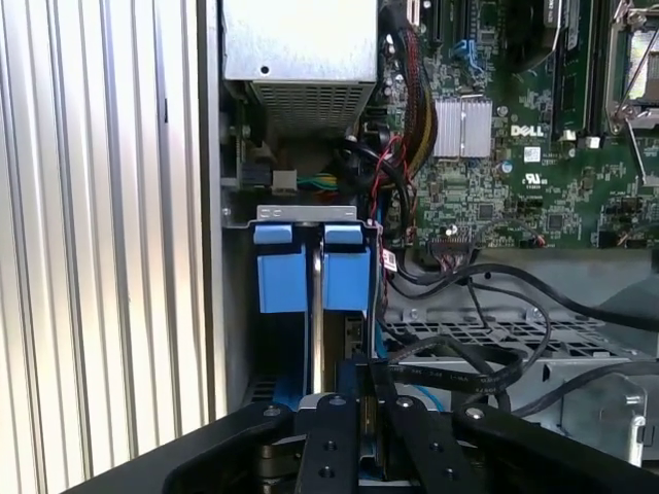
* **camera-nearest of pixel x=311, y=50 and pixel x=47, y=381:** Pixel x=311, y=50
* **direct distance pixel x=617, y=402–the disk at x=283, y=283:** 181 mm
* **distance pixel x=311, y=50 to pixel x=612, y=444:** 242 mm
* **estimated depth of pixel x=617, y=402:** 207 mm
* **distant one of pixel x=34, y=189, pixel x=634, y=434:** Pixel x=34, y=189
